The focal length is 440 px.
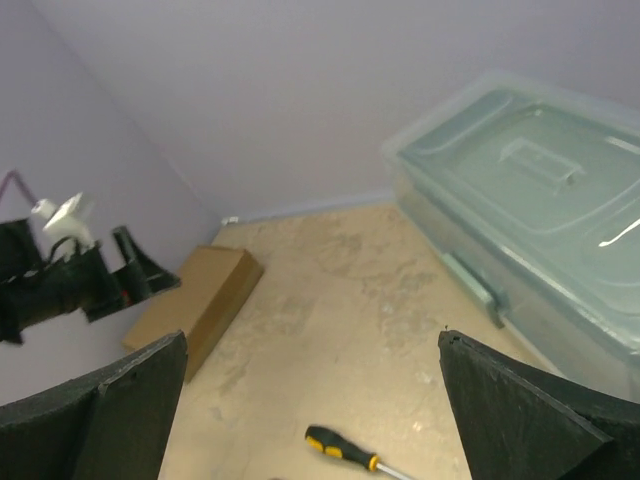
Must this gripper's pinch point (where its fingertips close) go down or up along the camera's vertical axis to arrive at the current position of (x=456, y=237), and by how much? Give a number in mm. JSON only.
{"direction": "up", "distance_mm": 31}

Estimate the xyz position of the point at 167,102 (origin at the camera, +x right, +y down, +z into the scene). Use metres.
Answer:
(-0.309, -0.279, 0.881)

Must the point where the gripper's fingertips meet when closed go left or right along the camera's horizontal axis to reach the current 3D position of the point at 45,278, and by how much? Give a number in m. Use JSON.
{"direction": "left", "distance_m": 0.307}

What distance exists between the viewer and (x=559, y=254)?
335mm

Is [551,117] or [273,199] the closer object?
[551,117]

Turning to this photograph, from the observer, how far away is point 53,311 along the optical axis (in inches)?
19.25

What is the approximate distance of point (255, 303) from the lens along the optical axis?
82.0cm

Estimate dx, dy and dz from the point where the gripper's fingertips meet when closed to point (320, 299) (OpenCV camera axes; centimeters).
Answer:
(0.3, 7.3, 59.3)

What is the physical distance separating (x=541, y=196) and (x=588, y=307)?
117mm

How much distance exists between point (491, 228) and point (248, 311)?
1.759 ft

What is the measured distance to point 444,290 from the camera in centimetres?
62.6

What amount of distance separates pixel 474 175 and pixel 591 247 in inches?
5.77

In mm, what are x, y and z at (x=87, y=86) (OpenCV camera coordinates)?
(-475, -313, 883)

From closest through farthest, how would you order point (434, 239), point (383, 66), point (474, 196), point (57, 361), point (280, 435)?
point (474, 196) < point (434, 239) < point (280, 435) < point (383, 66) < point (57, 361)

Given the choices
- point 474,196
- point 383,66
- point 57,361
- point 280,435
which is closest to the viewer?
point 474,196

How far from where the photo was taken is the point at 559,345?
368 millimetres

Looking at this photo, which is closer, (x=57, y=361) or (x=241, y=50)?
(x=241, y=50)

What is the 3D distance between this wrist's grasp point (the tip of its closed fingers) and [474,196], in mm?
323

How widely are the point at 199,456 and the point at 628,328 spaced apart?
59.1 cm

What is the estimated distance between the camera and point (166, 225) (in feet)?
3.30

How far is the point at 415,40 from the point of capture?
62.0 centimetres

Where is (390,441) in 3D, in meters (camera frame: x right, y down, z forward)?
(0.085, 0.243, 0.517)

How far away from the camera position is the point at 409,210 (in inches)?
23.75

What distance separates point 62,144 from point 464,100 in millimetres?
734

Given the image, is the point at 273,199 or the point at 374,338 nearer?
the point at 374,338

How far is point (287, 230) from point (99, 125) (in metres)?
0.45

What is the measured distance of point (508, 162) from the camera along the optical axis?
429mm
